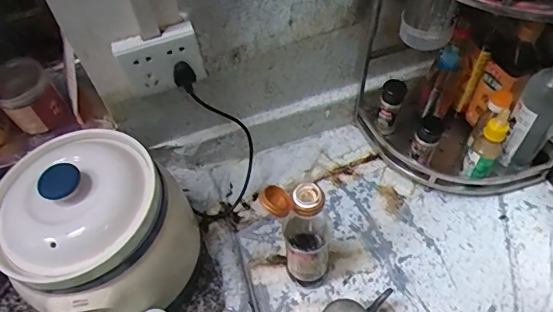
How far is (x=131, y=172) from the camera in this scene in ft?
1.813

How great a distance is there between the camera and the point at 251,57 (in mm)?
669

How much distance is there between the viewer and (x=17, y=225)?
51.4 centimetres

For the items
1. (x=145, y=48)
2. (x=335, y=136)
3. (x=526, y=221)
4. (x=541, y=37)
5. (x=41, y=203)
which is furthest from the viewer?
(x=335, y=136)

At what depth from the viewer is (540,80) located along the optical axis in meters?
0.611

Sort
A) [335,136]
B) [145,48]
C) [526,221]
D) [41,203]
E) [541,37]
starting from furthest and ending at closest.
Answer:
[335,136]
[526,221]
[541,37]
[145,48]
[41,203]

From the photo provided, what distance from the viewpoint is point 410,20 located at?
613 mm

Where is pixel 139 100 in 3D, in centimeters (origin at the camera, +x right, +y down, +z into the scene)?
(-19.8, -8.0, 64.0)

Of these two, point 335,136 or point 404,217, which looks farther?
point 335,136

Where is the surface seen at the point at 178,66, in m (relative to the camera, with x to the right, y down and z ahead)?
(-0.131, -0.120, 0.592)

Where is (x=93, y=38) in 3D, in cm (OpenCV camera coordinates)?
(-23.6, -15.1, 56.9)

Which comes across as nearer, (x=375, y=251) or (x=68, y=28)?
(x=68, y=28)

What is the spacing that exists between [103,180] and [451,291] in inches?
20.31

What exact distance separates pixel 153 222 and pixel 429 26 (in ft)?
1.469

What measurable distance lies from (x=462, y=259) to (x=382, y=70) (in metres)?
0.340

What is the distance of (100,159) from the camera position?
56.5cm

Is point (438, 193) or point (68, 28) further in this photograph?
point (438, 193)

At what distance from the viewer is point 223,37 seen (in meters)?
0.627

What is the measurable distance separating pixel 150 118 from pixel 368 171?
38.2 centimetres

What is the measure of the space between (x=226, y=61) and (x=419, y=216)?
401 millimetres

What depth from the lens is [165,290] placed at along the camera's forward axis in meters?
0.588

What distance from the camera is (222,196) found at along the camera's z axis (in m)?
0.778

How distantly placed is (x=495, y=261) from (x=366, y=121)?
1.050 feet
